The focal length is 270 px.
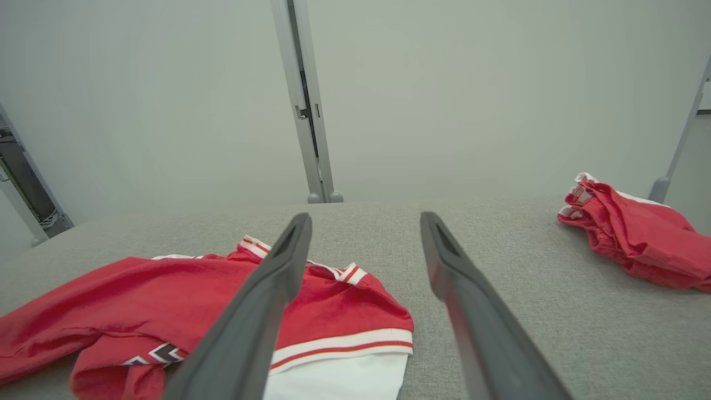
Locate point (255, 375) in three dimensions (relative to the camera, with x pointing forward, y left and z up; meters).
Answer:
(0.061, 0.022, -0.040)

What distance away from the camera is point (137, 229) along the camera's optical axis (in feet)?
1.553

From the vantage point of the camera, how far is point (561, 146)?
2.353ft

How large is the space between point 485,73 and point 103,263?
83.5 cm

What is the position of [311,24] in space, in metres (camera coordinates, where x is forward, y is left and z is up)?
(0.651, 0.102, 0.422)

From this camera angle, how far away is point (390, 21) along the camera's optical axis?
63.1cm

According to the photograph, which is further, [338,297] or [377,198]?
[377,198]

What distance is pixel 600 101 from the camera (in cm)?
66.0

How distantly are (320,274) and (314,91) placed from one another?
0.578 m

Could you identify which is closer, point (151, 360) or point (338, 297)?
point (151, 360)

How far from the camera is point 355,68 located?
68.3 cm

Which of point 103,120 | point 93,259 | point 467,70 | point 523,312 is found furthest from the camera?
point 103,120

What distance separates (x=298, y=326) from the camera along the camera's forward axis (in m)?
0.235

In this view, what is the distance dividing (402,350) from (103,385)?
0.737ft

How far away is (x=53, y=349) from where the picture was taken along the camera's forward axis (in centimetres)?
21.0

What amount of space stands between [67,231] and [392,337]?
26.21 inches

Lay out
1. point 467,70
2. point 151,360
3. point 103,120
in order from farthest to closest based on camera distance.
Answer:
1. point 103,120
2. point 467,70
3. point 151,360

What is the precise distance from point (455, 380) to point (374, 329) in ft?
0.229

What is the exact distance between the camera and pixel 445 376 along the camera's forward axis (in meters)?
0.201

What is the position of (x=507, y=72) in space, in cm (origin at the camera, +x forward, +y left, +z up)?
(65.3, -37.3, 30.9)

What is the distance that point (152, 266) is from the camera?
0.250 metres

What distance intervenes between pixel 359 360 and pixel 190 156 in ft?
2.762

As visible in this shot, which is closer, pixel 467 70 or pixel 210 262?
pixel 210 262
